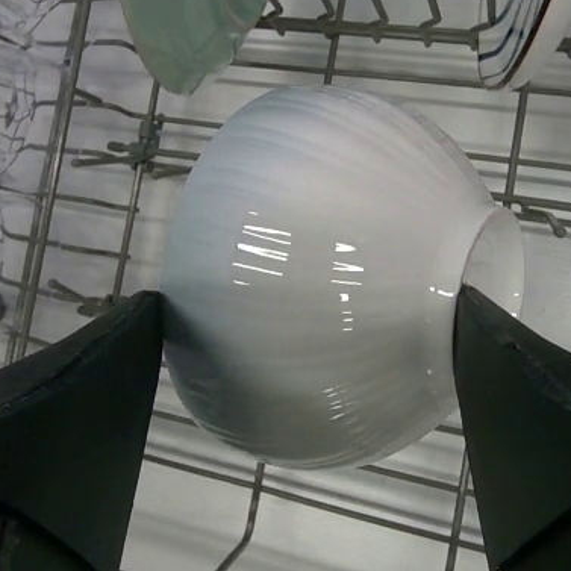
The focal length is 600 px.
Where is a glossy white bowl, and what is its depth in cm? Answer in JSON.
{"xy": [332, 221], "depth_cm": 13.9}
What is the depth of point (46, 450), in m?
0.09
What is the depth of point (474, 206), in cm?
15.4
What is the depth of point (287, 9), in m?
0.39
